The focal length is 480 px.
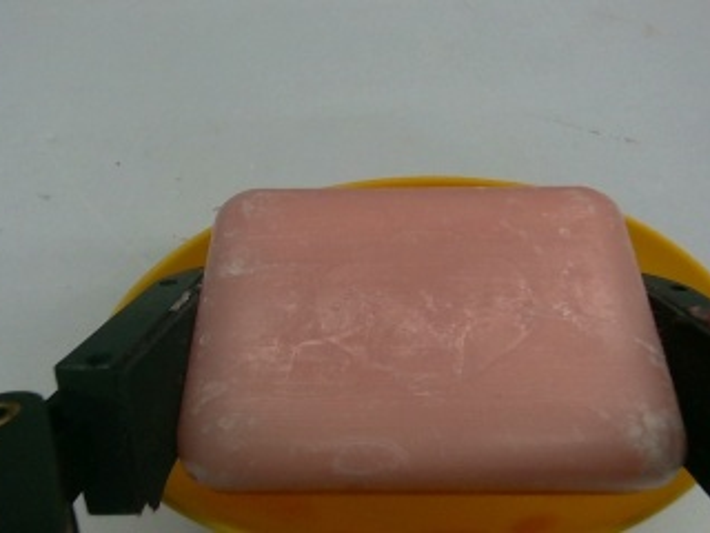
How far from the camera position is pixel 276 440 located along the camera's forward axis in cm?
6.6

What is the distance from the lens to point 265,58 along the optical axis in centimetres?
20.1

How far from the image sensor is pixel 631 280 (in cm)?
7.6

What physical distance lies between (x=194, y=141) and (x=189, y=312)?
120 mm

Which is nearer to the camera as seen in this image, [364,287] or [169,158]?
[364,287]

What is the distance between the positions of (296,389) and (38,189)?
0.151 meters

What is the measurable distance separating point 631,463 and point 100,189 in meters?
0.174

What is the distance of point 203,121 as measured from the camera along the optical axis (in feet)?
0.608

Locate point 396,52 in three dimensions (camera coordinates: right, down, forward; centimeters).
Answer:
(1.8, -9.2, 20.5)

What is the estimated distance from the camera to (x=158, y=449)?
70 mm

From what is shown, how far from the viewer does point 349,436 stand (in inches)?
2.59

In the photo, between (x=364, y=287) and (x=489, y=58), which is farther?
(x=489, y=58)

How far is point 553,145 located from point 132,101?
166 mm

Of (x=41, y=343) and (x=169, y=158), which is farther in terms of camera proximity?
(x=169, y=158)

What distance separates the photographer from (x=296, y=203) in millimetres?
84

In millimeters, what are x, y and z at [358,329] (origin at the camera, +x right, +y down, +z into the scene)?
(1, 10, 72)

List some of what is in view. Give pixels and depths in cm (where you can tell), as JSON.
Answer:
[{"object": "round yellow dish", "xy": [697, 267]}, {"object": "pink soap bar", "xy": [429, 334], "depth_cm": 7.2}]

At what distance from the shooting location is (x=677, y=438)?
66 millimetres
